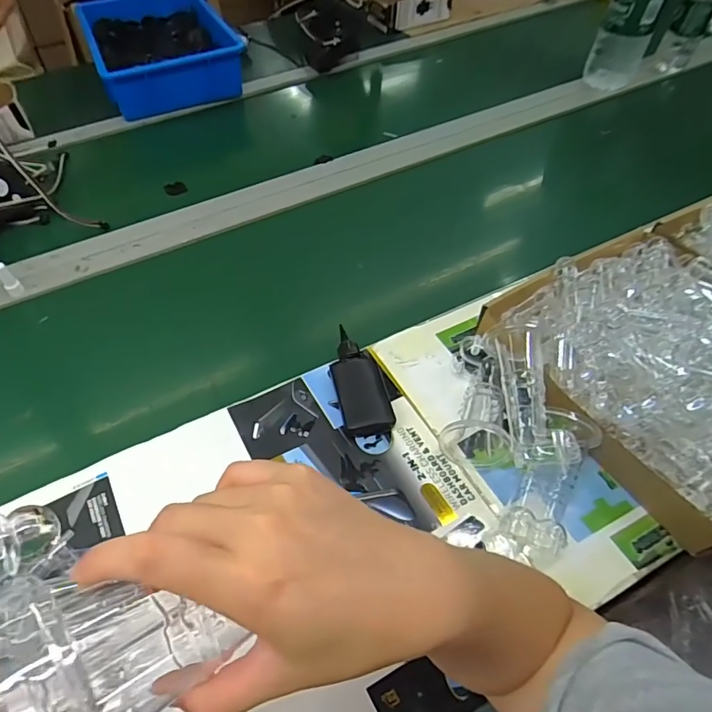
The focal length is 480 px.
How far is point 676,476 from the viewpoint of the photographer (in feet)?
1.544

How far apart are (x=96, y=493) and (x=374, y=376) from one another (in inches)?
12.66

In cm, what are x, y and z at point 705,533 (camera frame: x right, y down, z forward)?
(29.4, 15.3, 44.3)

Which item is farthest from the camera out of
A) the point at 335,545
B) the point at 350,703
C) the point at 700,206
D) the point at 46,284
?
the point at 700,206

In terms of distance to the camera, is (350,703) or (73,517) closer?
(350,703)

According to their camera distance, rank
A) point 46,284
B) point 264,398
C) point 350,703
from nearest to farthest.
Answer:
point 350,703, point 264,398, point 46,284

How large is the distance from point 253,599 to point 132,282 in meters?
0.775

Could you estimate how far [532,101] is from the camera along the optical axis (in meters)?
0.959

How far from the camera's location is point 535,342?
492 mm

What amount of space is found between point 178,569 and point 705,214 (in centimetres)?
79.5

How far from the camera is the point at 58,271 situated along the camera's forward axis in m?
0.651

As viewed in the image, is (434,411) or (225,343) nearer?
(434,411)

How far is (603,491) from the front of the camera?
506 mm

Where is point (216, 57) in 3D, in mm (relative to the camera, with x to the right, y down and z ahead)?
(-271, -572, 925)

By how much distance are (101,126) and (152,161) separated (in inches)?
5.95

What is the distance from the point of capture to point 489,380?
0.526m

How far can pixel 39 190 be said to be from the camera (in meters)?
0.740

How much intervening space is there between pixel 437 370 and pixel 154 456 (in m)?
0.331

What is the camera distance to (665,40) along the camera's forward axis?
1.076 m

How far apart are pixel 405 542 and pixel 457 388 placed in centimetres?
34.8

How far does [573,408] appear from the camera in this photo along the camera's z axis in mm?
501

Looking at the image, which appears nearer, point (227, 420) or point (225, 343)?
point (227, 420)

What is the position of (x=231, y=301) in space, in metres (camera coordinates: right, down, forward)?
(-0.248, -0.105, 0.934)
